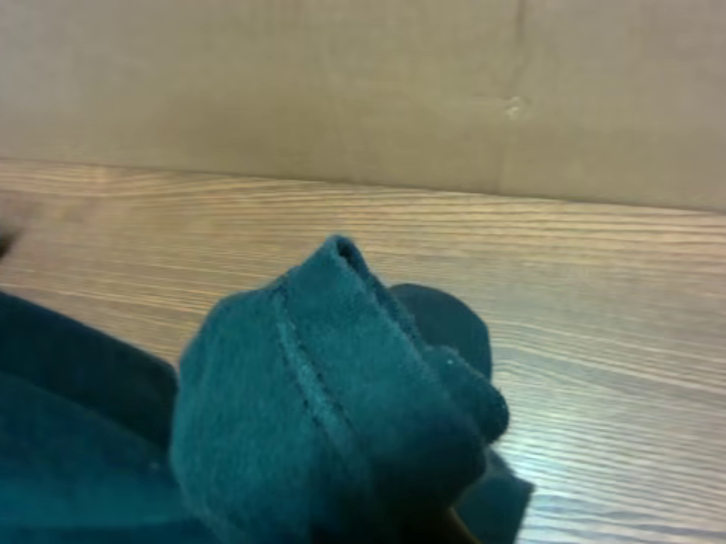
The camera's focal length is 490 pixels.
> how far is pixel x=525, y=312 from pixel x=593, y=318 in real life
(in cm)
5.2 cm.
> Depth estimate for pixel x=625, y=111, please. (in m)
0.360 m.
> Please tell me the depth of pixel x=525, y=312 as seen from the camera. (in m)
0.401 m.
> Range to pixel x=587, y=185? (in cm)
43.1 cm.
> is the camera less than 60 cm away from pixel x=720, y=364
Yes.
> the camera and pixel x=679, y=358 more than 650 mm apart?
No.
